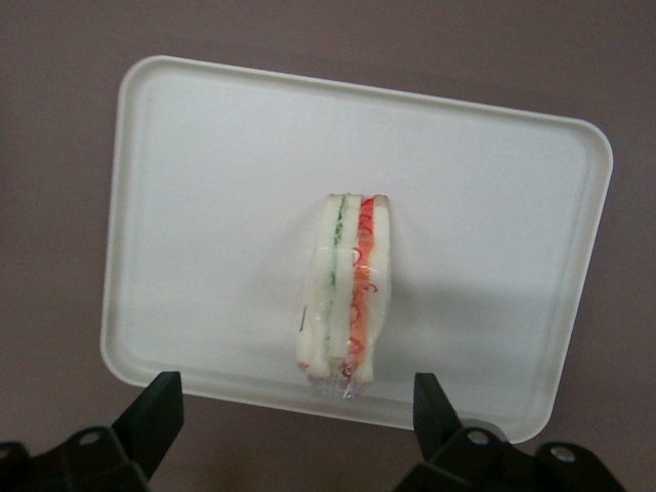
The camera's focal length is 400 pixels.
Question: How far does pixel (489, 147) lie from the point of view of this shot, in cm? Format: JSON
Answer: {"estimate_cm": 30.7}

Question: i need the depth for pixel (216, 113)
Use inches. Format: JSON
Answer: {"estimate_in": 12.3}

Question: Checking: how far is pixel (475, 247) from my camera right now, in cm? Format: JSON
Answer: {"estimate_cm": 31.8}

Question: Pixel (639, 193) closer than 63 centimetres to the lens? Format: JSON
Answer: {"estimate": true}

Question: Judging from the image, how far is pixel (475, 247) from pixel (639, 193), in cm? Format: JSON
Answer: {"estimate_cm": 13.2}

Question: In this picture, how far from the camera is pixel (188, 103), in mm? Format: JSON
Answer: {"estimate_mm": 311}

